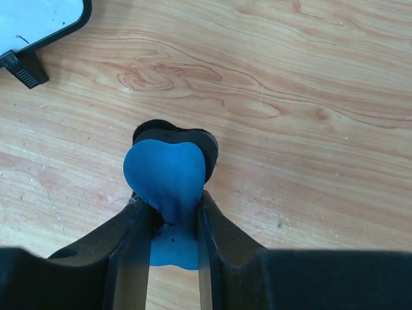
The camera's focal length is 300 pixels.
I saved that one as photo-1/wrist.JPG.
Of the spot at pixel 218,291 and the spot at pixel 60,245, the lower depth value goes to the spot at pixel 218,291.
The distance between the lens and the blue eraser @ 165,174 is 11.4 cm.
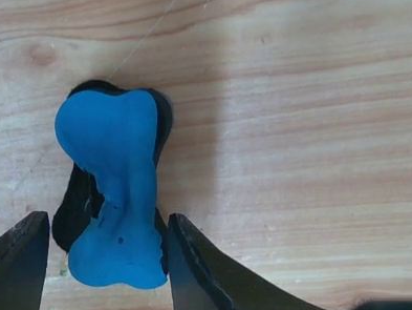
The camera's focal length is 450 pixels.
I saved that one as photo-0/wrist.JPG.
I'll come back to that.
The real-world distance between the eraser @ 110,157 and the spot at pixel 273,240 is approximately 7.8 cm.
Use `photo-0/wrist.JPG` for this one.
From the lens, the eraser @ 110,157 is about 14.1 cm away.
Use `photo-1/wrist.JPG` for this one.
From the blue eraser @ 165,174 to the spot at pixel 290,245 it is 15.9 cm.
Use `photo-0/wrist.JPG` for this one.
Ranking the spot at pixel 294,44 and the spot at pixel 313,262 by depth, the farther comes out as the spot at pixel 313,262.
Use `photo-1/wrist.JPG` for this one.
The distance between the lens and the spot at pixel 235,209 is 23.8 cm.
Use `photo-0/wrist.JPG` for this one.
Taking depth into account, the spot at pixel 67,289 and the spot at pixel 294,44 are 13.1 cm apart.
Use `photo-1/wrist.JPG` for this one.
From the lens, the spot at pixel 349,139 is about 23.2 cm away.
